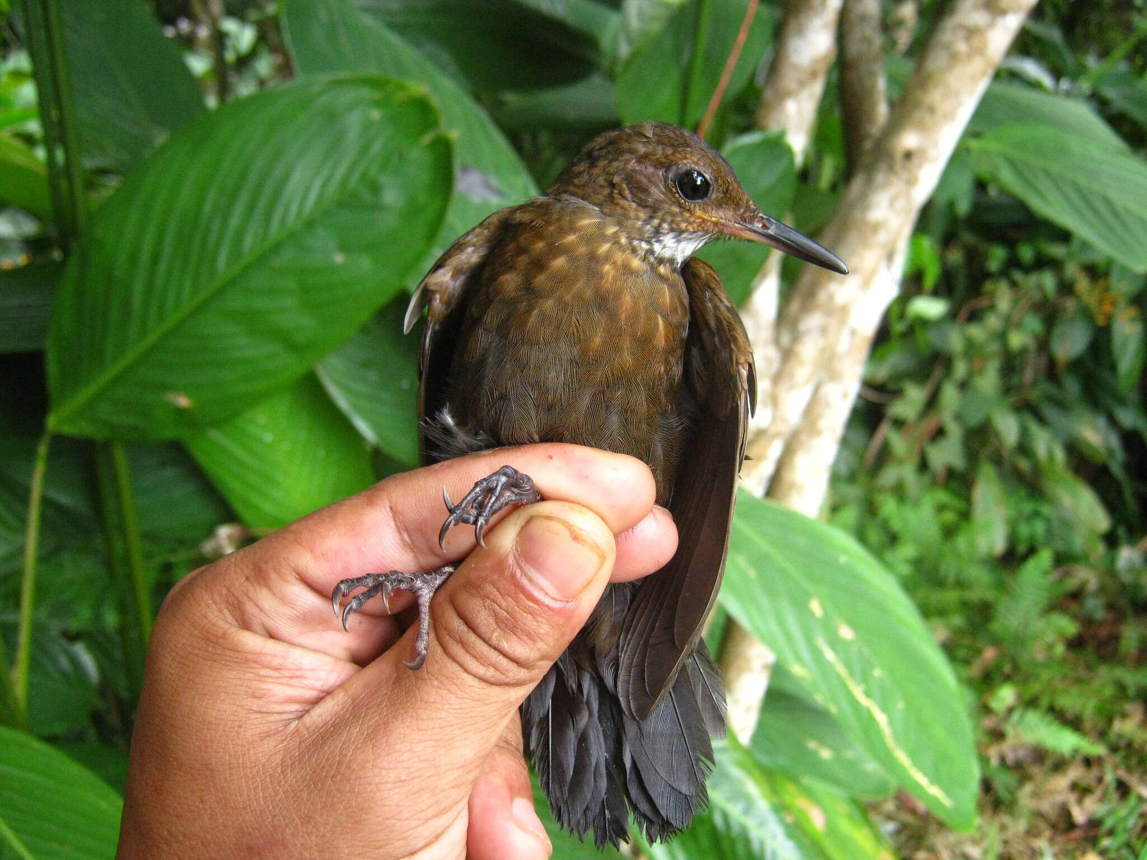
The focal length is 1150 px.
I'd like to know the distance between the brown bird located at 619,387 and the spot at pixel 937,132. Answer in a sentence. The brown bird located at 619,387 and the spot at pixel 937,132 are 12.7 cm apart.
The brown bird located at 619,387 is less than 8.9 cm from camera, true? no
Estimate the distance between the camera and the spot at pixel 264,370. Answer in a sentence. The spot at pixel 264,370 is at a depth of 25.1 cm.
